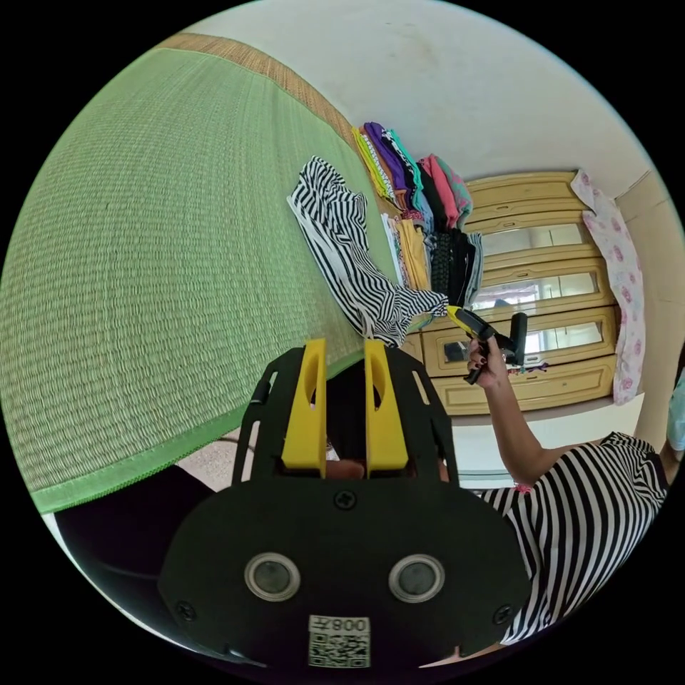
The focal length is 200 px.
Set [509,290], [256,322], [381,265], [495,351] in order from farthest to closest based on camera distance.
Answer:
[509,290] > [381,265] > [495,351] > [256,322]

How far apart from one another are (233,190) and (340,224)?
0.20 metres

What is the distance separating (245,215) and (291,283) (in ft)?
0.29

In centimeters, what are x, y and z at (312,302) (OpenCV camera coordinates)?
(-4.1, -5.5, 23.3)

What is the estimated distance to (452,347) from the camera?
123.8 centimetres

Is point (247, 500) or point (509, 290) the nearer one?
point (247, 500)

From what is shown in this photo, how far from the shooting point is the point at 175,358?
0.349 ft

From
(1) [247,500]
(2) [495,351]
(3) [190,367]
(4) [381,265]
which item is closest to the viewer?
(1) [247,500]

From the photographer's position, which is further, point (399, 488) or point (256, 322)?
point (256, 322)

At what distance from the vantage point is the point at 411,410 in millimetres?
78

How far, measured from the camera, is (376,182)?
56.8cm

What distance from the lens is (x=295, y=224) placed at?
0.22 meters

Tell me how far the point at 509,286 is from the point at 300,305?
55.58 inches

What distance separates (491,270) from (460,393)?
88.0cm

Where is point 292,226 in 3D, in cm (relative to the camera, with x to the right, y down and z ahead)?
(-6.8, -15.0, 21.5)

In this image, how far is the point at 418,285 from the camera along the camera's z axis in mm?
587

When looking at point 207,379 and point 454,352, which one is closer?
point 207,379

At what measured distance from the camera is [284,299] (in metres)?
0.20

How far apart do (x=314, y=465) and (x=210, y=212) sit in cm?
20.5

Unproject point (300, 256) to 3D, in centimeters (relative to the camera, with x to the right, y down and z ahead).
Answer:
(-5.6, -11.1, 22.4)

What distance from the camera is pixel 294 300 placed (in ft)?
0.68

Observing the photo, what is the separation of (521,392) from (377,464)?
1596 mm

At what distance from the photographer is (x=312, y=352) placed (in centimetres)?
10.7
